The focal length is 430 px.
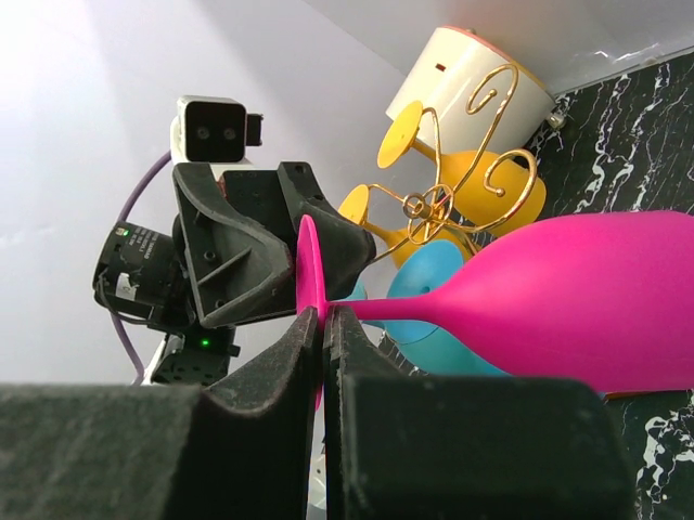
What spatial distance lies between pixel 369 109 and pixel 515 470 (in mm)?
966

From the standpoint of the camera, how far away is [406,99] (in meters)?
0.718

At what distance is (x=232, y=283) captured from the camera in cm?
23.9

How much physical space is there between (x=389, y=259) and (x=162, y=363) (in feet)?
2.199

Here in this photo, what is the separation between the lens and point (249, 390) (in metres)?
0.073

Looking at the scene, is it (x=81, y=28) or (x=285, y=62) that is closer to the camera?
(x=81, y=28)

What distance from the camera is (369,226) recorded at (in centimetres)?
45.6

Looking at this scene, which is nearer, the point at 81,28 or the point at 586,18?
the point at 586,18

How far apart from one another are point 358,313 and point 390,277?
2.713 ft

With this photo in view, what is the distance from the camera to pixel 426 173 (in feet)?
3.276

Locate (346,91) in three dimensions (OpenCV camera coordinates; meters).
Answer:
(-0.003, -0.367, 0.904)

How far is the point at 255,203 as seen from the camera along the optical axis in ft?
0.863

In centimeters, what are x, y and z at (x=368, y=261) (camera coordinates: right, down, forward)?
(1.0, -0.1, 21.1)

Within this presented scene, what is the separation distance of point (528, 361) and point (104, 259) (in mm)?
279

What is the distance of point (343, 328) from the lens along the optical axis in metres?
0.113

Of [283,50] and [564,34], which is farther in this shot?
[283,50]

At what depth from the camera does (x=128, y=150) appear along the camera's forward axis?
2.469 feet
